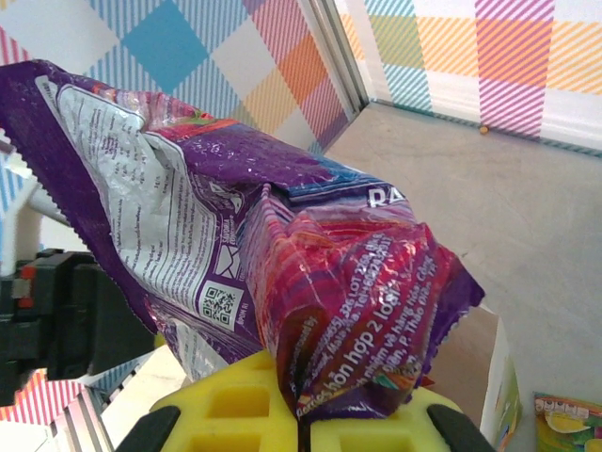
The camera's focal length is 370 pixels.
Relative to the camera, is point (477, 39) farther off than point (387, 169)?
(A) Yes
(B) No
(B) No
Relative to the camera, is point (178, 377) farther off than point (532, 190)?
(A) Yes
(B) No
(A) Yes
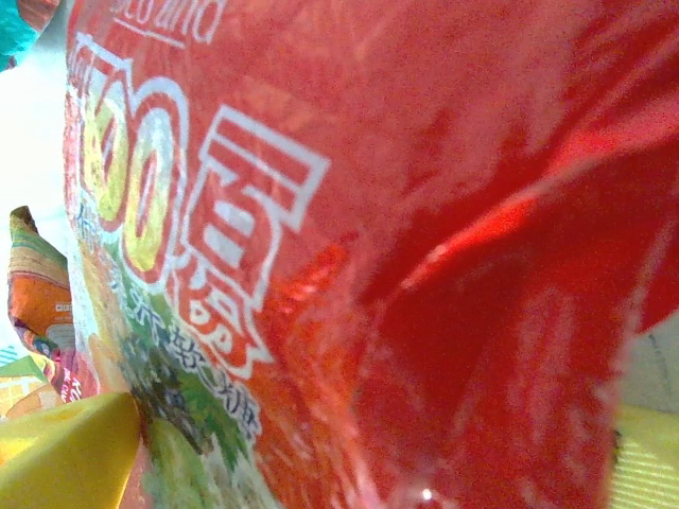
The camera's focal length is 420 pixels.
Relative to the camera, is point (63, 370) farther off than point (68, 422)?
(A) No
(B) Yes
(B) Yes
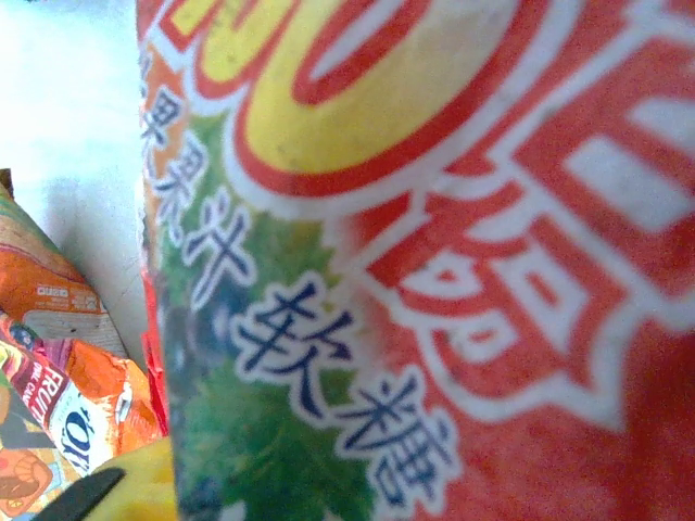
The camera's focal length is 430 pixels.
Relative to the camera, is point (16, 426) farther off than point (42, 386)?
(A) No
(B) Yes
(B) Yes
